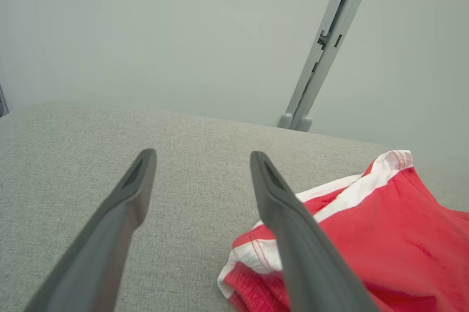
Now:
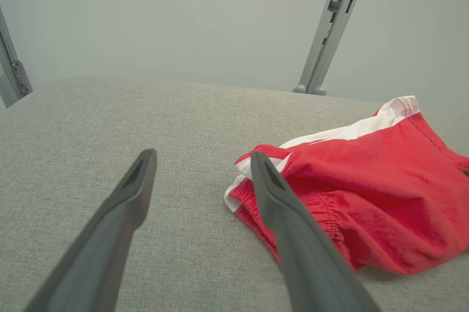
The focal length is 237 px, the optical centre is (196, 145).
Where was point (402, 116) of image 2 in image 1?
[396, 169]
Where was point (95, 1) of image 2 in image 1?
[81, 15]
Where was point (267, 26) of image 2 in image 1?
[257, 54]
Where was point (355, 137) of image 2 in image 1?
[356, 203]
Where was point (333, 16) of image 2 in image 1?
[322, 49]
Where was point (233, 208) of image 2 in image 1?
[226, 294]
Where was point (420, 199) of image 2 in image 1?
[432, 297]
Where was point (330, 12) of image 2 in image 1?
[320, 45]
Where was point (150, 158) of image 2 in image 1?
on the gripper
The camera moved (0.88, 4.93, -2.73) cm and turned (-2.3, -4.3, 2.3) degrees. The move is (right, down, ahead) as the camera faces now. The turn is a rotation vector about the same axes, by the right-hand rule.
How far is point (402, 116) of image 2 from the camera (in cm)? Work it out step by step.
In image 1: (396, 169)
Lens distortion: too large to triangulate
Depth by eye ≈ 31.0 cm
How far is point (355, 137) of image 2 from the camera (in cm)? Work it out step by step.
In image 1: (356, 203)
Lens distortion: small
Without the rotation = (356, 203) rotated by (2.3, 4.3, -2.3) degrees = (384, 189)
Parallax in y = 189 - 137 = 52 px
Pixels from centre = 189 - 145 = 44 px
Depth = (focal length · move down - pixels from centre · move ahead) / parallax = (237 · 4.93 - 44 · (-2.73)) / 52 = (1168.41 - (-120.12)) / 52 = 1288.53 / 52 = 24.8 cm
